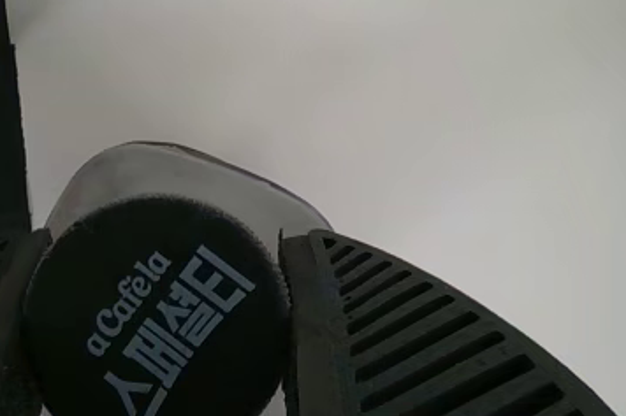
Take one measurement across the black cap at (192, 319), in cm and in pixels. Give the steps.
Actual size ≈ 3.6 cm
Edges: (32, 360), (285, 297)
Size in pixels = sqrt((285 - 32)^2 + (360 - 297)^2) = 261 px
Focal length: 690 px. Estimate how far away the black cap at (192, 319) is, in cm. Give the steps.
Distance from the camera = focal length * actual size / size in pixels = 690 * 3.6 / 261 = 9.5 cm
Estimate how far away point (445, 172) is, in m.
0.287
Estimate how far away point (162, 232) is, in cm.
9.4
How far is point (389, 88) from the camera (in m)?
0.293
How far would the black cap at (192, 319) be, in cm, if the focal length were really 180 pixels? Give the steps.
Distance from the camera = focal length * actual size / size in pixels = 180 * 3.6 / 261 = 2.5 cm
